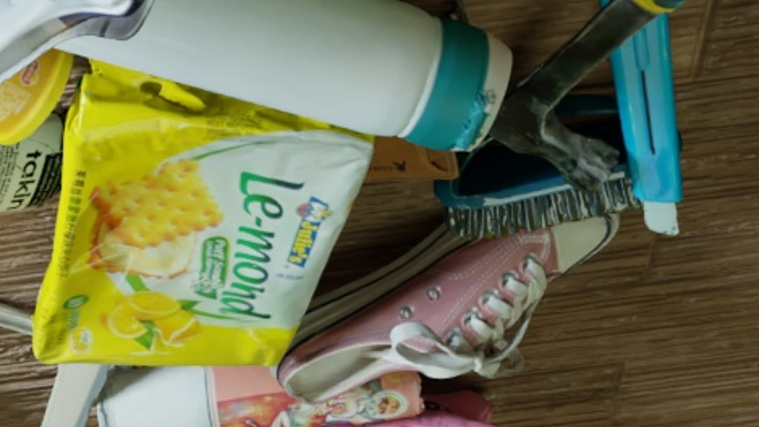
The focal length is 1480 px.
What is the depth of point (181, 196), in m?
0.79
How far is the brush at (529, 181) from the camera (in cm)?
86.1
